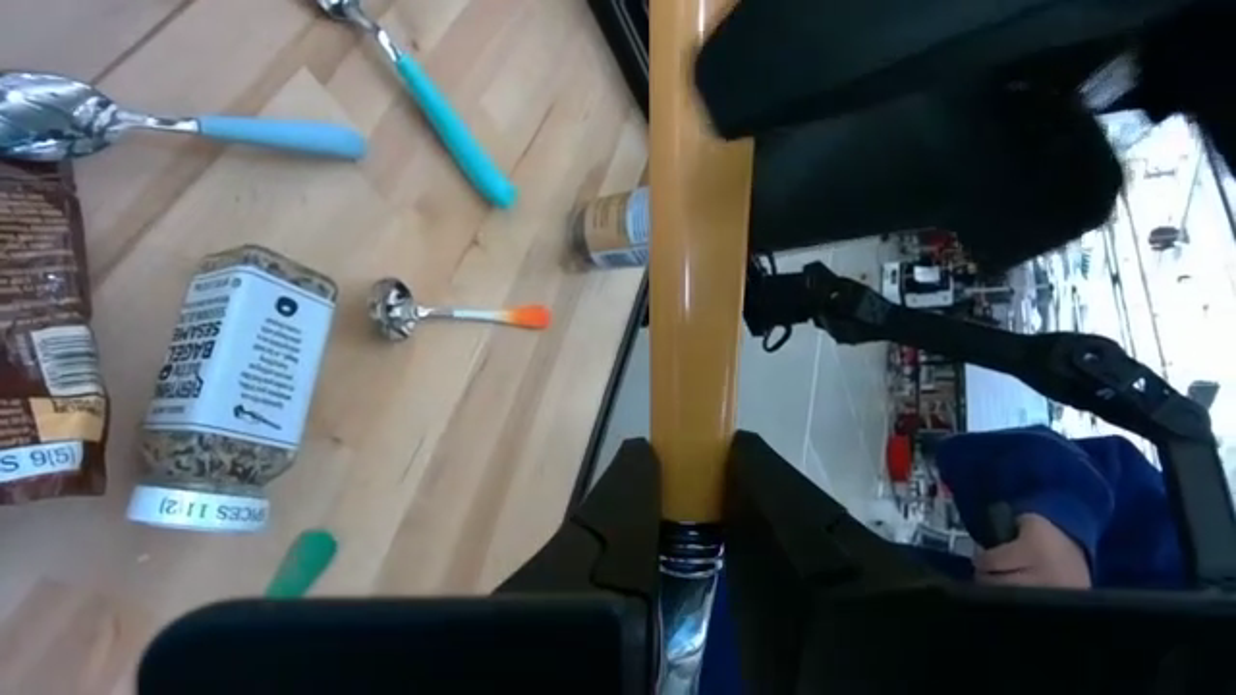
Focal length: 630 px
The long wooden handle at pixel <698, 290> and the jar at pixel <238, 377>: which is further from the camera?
the jar
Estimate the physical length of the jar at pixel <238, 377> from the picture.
4.1 inches
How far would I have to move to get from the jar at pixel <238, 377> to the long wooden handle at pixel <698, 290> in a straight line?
8.0 inches
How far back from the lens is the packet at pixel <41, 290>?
8.2 inches
